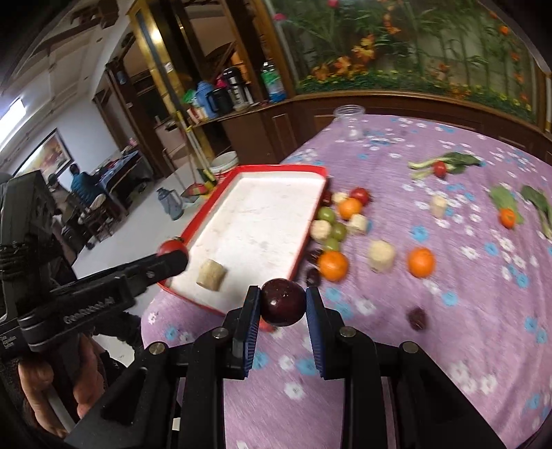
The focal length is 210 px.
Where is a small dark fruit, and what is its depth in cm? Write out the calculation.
Location: (282, 296)
Edge pixels: (283, 278), (283, 326)
Apparent span = 326 − 278 = 48 px
Real span ≈ 2.8 cm
Distance from the camera = focal length × real span ÷ apparent span = 210 × 2.8 ÷ 48 = 12.2 cm
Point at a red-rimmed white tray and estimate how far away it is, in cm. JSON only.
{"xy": [252, 226], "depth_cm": 34.9}
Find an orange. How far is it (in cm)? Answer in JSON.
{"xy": [420, 259], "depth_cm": 20.3}
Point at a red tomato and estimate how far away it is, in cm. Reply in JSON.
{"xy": [359, 193], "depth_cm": 31.0}
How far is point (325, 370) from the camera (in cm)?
6.4
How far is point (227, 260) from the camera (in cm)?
31.1
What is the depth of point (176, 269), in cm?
15.3
